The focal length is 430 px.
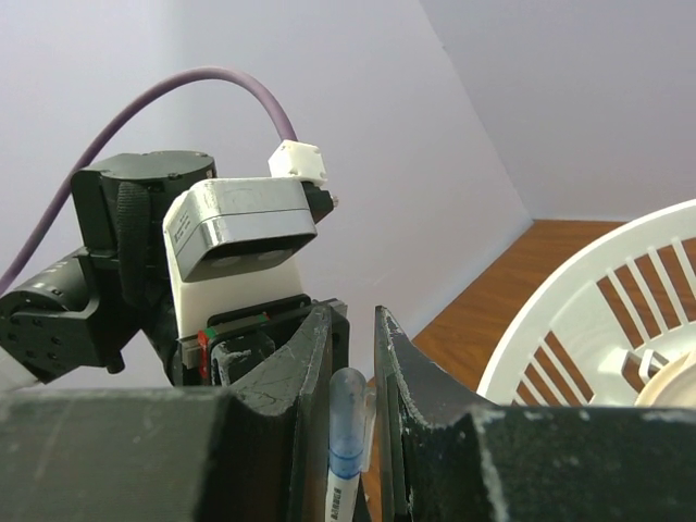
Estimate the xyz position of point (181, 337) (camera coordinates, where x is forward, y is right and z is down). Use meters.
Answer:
(0.168, -0.069, 0.028)

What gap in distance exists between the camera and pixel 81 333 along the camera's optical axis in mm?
228

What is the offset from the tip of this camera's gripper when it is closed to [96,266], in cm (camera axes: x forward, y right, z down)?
(7.8, -13.8, -1.8)

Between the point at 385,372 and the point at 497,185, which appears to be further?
the point at 497,185

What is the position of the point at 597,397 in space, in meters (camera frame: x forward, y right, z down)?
(0.451, 0.257, 0.138)

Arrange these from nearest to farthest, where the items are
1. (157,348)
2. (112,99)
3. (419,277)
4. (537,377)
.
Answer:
1. (157,348)
2. (537,377)
3. (112,99)
4. (419,277)

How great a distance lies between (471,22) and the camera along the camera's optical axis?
69.9 centimetres

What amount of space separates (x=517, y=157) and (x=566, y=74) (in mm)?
213

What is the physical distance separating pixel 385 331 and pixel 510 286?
26.84 inches

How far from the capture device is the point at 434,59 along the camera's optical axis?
0.779 meters

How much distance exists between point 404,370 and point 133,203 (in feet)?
0.523

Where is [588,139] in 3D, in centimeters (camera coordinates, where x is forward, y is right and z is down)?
(67.2, 36.8, -20.3)

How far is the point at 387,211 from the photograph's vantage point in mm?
786

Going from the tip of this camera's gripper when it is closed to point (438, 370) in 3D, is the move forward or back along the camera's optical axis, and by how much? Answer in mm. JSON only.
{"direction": "back", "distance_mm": 54}

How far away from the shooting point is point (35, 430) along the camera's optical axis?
3.2cm

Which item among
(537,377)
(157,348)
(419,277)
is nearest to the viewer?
(157,348)

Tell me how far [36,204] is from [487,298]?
71.4cm

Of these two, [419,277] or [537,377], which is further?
[419,277]

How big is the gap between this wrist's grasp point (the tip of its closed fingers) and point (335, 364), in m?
0.042

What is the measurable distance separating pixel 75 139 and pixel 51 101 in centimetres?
5.4

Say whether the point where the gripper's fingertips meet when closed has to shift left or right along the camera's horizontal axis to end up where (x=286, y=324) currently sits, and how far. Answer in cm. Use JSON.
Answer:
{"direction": "left", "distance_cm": 2.8}

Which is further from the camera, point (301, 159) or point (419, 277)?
point (419, 277)

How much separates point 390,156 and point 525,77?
253 mm

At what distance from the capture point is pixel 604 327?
0.451 metres

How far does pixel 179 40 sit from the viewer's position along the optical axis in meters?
0.622

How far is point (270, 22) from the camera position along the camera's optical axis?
665 millimetres

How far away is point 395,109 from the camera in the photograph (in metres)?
0.764
